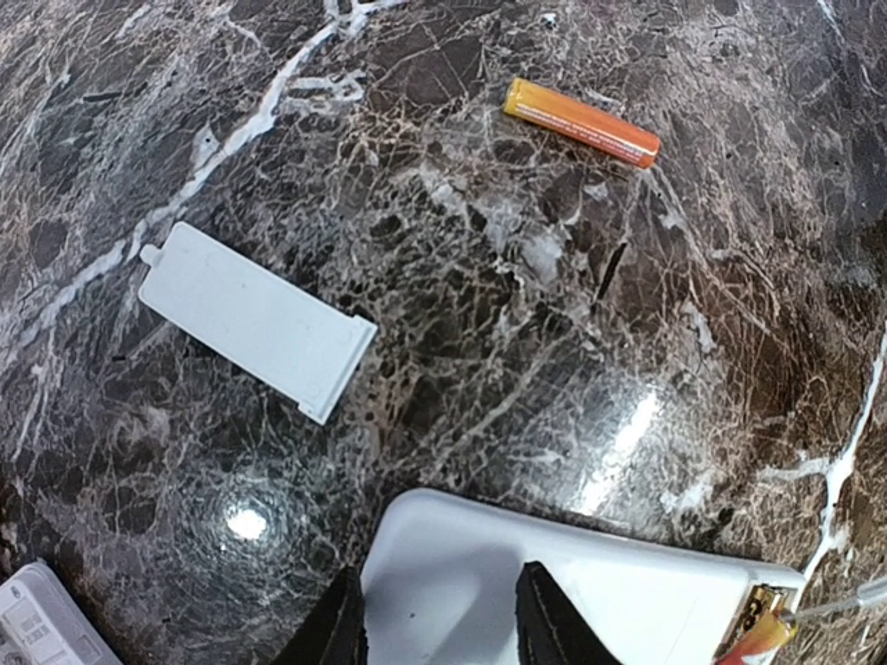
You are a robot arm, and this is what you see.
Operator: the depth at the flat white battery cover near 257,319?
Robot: 111 mm.
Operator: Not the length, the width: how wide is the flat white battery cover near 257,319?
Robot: 24 mm.
